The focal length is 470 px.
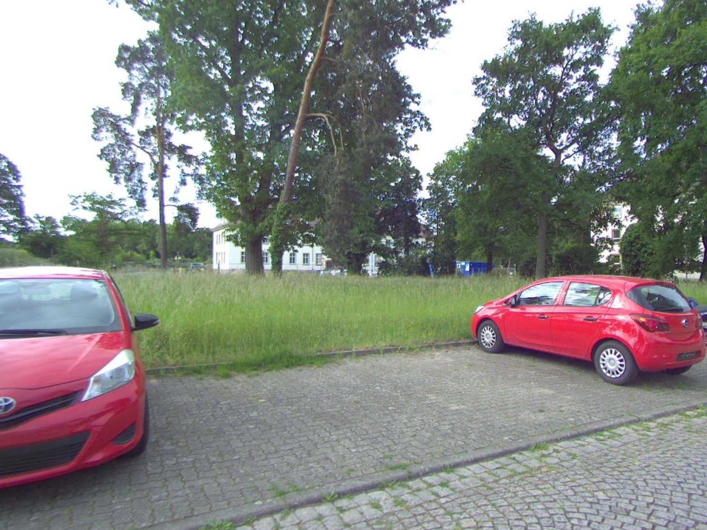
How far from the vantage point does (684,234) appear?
29.4 m

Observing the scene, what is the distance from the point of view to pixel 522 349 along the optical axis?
8563 millimetres

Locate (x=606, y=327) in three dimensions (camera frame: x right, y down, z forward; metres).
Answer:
(3.60, 0.85, 6.50)

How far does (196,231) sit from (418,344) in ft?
124

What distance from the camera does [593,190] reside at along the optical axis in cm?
2584

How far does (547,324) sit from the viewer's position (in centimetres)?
744

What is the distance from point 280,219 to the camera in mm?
27167

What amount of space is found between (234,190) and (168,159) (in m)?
17.1

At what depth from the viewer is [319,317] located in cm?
903

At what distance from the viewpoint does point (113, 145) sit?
4353cm

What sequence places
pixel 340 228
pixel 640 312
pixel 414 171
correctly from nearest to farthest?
pixel 640 312 → pixel 340 228 → pixel 414 171

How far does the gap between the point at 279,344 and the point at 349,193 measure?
1707 centimetres

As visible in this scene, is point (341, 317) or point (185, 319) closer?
point (185, 319)

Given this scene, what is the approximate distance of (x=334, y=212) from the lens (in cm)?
2433

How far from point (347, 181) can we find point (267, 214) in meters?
7.56

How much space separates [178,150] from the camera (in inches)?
1678

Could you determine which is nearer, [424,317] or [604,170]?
[424,317]

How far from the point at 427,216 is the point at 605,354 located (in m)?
48.1

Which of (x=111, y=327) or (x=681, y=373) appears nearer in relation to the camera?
(x=111, y=327)

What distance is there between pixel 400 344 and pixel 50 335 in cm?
602

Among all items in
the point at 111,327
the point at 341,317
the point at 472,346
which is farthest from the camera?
the point at 341,317

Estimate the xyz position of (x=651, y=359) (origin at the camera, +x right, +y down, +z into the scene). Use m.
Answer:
(4.04, 1.23, 6.17)

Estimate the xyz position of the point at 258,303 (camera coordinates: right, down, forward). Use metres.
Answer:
(-1.69, 0.66, 8.59)
